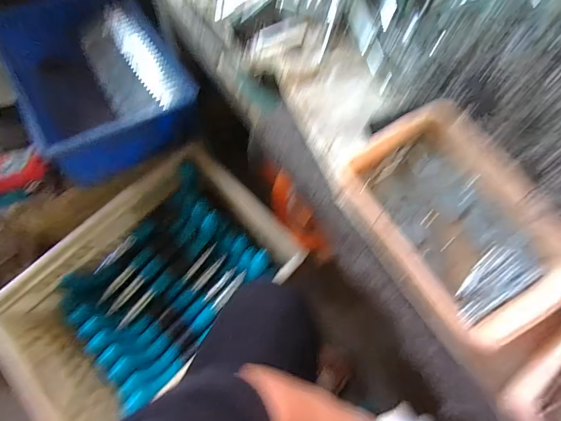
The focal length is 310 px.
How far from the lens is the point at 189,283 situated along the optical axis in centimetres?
76.8

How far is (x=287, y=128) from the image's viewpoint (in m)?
0.364

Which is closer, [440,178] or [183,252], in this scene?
[440,178]

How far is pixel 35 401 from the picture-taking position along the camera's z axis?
1.636 ft

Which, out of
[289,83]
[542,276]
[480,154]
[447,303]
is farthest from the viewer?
[289,83]

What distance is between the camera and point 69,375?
1.987 ft

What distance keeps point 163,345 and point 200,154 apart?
0.442 m

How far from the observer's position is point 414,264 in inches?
10.91

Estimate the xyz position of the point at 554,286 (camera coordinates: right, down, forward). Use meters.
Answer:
(0.235, 0.065, 0.281)

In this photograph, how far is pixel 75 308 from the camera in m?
0.668

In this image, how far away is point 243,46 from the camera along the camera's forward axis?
390mm

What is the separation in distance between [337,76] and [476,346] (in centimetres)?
31.9

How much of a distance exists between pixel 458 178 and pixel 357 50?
0.205 meters

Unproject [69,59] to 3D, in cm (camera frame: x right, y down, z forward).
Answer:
(-45.6, -32.6, 64.9)

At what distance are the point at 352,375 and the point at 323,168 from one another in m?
0.688

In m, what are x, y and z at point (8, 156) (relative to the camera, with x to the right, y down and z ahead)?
(-0.586, -0.117, 0.645)

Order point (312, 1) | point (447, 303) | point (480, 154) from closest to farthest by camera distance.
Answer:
point (447, 303) < point (480, 154) < point (312, 1)

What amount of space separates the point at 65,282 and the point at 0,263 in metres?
0.148

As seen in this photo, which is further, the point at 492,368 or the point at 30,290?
the point at 30,290

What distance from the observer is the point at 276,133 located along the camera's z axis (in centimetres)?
36.1

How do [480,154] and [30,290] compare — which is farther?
[30,290]

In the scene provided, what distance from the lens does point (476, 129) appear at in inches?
12.67

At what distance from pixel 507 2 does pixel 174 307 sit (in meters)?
0.783
